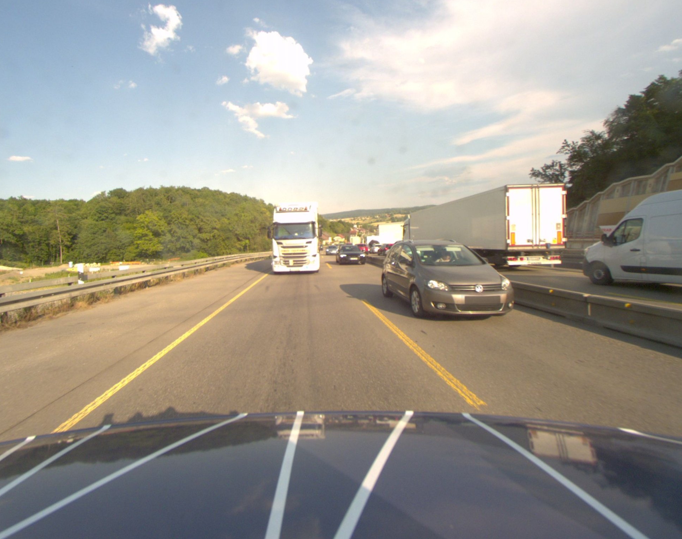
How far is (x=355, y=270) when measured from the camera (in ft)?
64.8

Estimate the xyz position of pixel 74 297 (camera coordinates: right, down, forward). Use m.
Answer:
(-7.07, 0.76, 7.70)

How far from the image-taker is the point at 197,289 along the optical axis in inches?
481

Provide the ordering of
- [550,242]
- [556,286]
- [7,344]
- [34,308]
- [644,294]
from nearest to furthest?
[7,344] < [34,308] < [644,294] < [556,286] < [550,242]

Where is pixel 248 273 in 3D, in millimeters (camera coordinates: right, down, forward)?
(-5668, 239, 18653)

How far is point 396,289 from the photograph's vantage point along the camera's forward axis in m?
7.87

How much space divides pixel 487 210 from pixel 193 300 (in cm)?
1421

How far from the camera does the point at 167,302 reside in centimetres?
956

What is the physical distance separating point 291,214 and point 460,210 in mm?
9980

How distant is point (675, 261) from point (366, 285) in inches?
320

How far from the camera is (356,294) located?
10440 mm

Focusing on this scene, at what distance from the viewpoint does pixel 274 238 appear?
16172 mm

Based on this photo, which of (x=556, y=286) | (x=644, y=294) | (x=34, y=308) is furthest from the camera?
(x=556, y=286)

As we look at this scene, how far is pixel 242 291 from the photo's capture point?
1171 cm

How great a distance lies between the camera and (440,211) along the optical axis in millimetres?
22265

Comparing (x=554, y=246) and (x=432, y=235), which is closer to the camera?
(x=554, y=246)

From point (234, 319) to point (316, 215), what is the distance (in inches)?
519

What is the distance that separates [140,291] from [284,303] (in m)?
6.58

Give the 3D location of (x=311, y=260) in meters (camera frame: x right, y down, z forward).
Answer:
(-1.72, -0.51, 17.42)

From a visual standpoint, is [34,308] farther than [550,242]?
No

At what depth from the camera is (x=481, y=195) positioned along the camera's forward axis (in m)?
17.2

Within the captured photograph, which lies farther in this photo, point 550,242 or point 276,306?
point 550,242

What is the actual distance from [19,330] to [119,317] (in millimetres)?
1894
